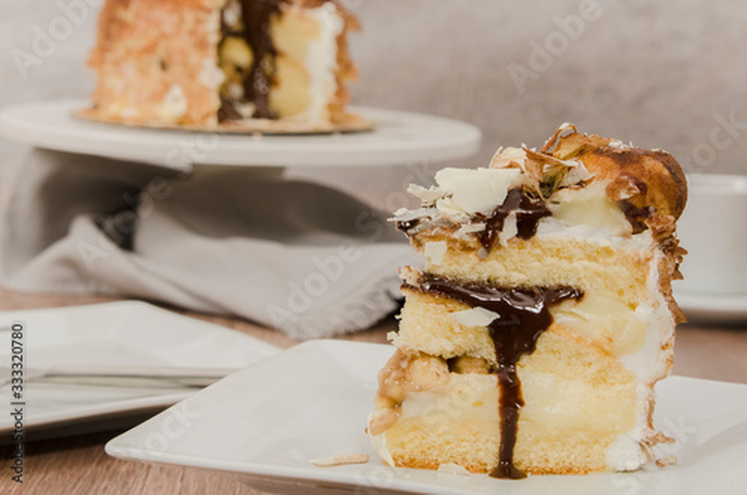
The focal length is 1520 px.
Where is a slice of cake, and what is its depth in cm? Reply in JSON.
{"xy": [535, 313], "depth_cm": 46.3}
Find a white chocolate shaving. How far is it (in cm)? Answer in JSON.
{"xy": [477, 187], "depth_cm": 45.5}
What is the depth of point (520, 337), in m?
0.464
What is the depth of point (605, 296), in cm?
46.3
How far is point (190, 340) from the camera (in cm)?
58.1
